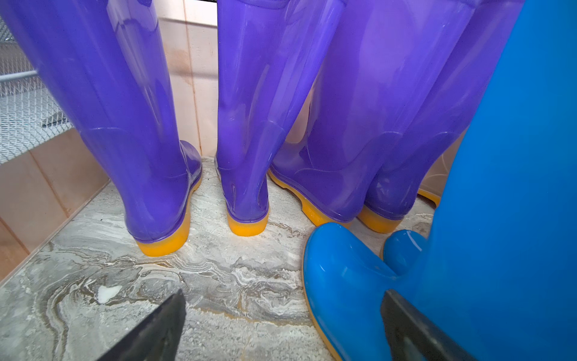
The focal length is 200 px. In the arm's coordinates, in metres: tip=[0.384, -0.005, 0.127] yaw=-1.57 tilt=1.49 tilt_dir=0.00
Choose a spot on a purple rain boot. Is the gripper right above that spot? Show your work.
Purple rain boot: pixel (91, 45)
Spot straight below the gripper: below the picture
Gap right in the picture ≈ -0.124 m
Gap up in the picture ≈ 0.092 m
Picture right, in the arm's axes = (cos(yaw), sin(yaw)) = (cos(-1.57), sin(-1.57)) = (0.001, -1.000)
Picture up, in the arm's axes = (-sin(yaw), cos(yaw)) = (1.000, 0.001)
Move = gap right · picture right + gap up · picture up = -0.124 · (0.001, -1.000) + 0.092 · (1.000, 0.001) = (0.092, 0.124) m
Target = tip + move = (0.384, -0.005) + (0.092, 0.124) = (0.476, 0.119) m
Length of the move = √(0.092² + 0.124²) = 0.154 m
Lined up (within 0.02 m)? 0.154 ≥ 0.02, so no
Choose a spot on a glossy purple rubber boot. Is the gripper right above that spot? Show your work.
Glossy purple rubber boot: pixel (391, 47)
Spot straight below the gripper: below the picture
Gap right in the picture ≈ 0.089 m
Gap up in the picture ≈ 0.157 m
Picture right, in the arm's axes = (cos(yaw), sin(yaw)) = (cos(-1.57), sin(-1.57)) = (0.001, -1.000)
Picture up, in the arm's axes = (-sin(yaw), cos(yaw)) = (1.000, 0.001)
Move = gap right · picture right + gap up · picture up = 0.089 · (0.001, -1.000) + 0.157 · (1.000, 0.001) = (0.157, -0.089) m
Target = tip + move = (0.384, -0.005) + (0.157, -0.089) = (0.541, -0.094) m
Length of the move = √(0.157² + (-0.089)²) = 0.180 m
Lined up (within 0.02 m)? 0.180 ≥ 0.02, so no
